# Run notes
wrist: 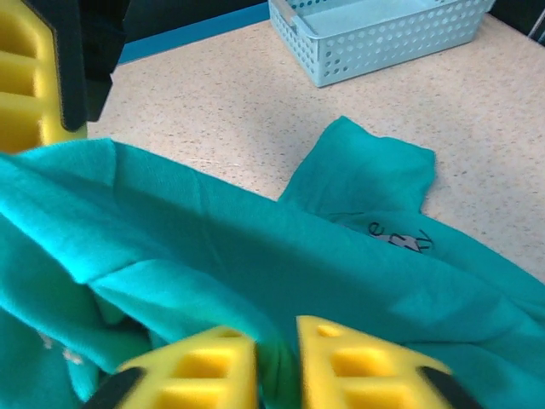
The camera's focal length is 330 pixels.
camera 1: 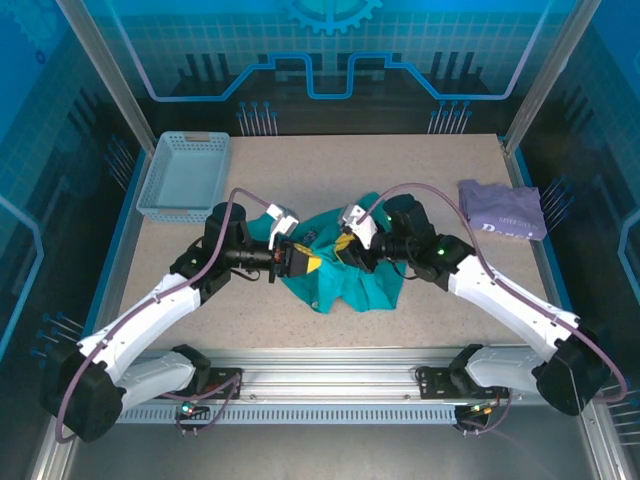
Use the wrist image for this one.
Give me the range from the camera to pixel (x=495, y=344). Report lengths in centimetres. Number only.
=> 26.1
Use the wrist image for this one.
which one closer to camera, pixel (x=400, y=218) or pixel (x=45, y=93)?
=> pixel (x=45, y=93)
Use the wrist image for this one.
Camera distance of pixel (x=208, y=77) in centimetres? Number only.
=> 51.8
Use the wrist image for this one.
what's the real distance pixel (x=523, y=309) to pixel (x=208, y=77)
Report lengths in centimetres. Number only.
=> 48.8
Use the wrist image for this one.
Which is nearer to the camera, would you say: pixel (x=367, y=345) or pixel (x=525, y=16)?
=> pixel (x=367, y=345)
